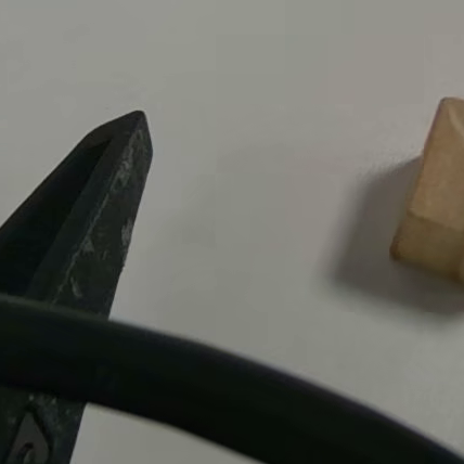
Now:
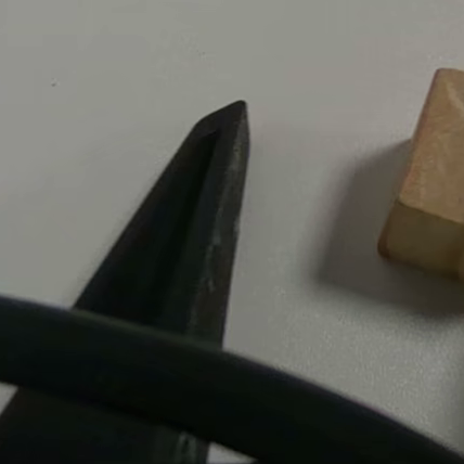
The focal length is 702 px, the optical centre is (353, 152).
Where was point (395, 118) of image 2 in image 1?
[398, 140]
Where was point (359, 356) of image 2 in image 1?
[373, 348]
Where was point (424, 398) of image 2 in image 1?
[430, 385]
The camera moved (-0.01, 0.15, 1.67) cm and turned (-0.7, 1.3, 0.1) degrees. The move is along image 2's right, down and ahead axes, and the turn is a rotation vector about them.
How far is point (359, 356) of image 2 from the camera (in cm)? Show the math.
In image 1: (373, 348)
Lens distortion: small
With the camera's turn undone = (373, 348) rotated by (0.7, -1.3, -0.1) degrees = (357, 339)
Parallax in y = 339 - 356 = -17 px
Pixels from centre = 339 - 152 = 187 px
Depth = (focal length · move down - pixels from centre · move ahead) / parallax = (702 · 0.15 - 187 · 1.67) / (-17) = (105.3 - 312.29) / (-17) = -206.99 / (-17) = 12.2 cm
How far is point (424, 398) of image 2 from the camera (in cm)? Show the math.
In image 1: (430, 385)
Lens distortion: small
With the camera's turn undone = (430, 385) rotated by (0.7, -1.3, -0.1) degrees = (414, 375)
Parallax in y = 375 - 398 = -23 px
Pixels from centre = 375 - 152 = 223 px
Depth = (focal length · move down - pixels from centre · move ahead) / parallax = (702 · 0.15 - 223 · 1.67) / (-23) = (105.3 - 372.41) / (-23) = -267.11 / (-23) = 11.6 cm
